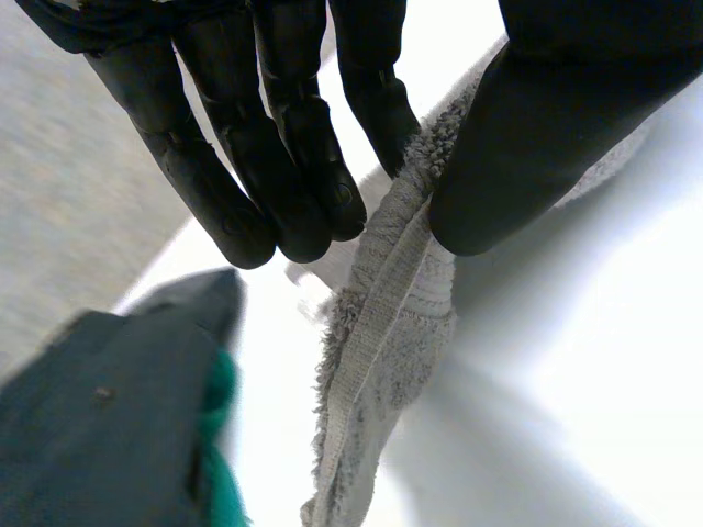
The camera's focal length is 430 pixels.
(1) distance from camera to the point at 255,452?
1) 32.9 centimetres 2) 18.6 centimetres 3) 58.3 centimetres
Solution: 1)
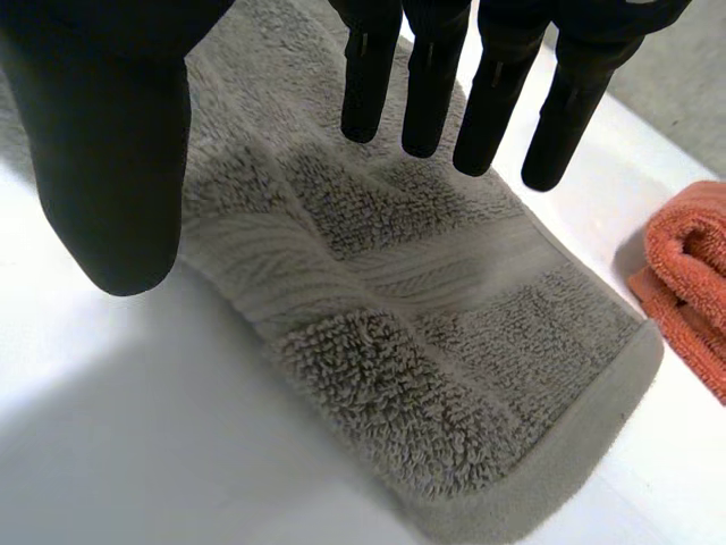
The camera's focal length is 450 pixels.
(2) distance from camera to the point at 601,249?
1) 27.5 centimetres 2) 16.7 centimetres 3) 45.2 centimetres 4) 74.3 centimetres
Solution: 1)
